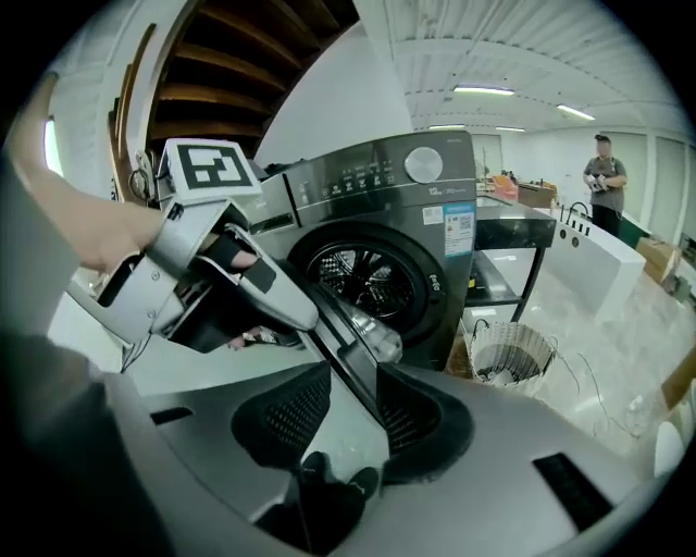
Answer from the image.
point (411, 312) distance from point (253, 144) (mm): 2480
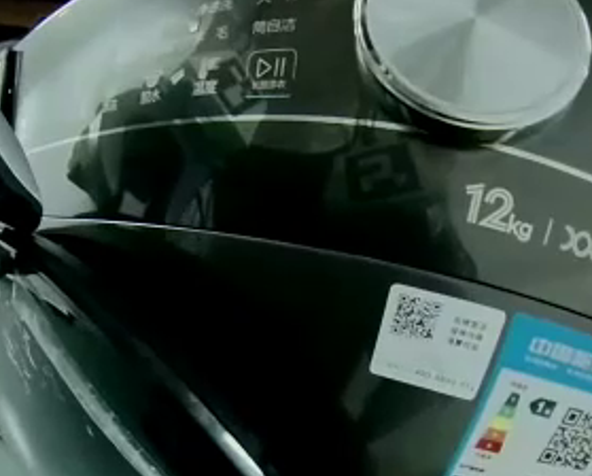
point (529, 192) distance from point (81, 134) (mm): 200
